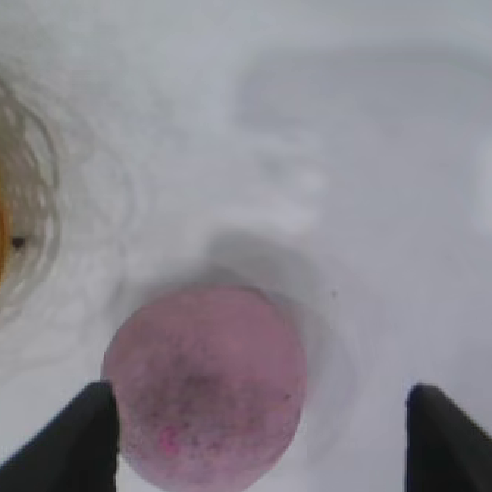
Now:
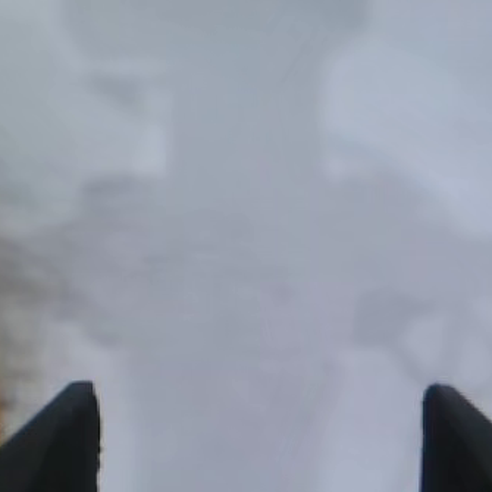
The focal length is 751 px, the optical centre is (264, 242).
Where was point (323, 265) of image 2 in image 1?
[323, 114]
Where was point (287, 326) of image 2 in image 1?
[285, 177]
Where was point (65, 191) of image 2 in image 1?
[82, 34]
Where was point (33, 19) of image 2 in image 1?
out of view
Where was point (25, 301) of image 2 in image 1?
[43, 140]
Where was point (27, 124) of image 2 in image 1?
out of view
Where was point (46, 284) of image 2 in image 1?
[62, 123]
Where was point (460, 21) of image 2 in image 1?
out of view
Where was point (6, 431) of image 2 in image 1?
[21, 267]
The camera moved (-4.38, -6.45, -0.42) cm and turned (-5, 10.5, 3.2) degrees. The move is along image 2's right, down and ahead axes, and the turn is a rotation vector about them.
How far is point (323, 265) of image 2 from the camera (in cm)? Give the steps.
Same point in image 1: (323, 114)
Lens distortion: small
With the camera's turn undone = (323, 114) rotated by (5, -10.5, -3.2) degrees = (175, 45)
Shift in y = 45 - 265 = -220 px
Pixels from centre = 45 - 242 = -197 px
Depth = (focal length · move down - pixels from centre · move ahead) / shift = (751 · (-6.45) - (-197) · (-0.42)) / (-220) = (-4843.95 - 82.74) / (-220) = -4926.69 / (-220) = 22.4 cm
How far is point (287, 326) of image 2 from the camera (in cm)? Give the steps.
Same point in image 1: (285, 177)
Lens distortion: small
With the camera's turn undone = (285, 177) rotated by (5, -10.5, -3.2) degrees = (140, 112)
Shift in y = 112 - 326 = -214 px
Pixels from centre = 112 - 242 = -130 px
Depth = (focal length · move down - pixels from centre · move ahead) / shift = (751 · (-6.45) - (-130) · (-0.42)) / (-214) = (-4843.95 - 54.6) / (-214) = -4898.55 / (-214) = 22.9 cm
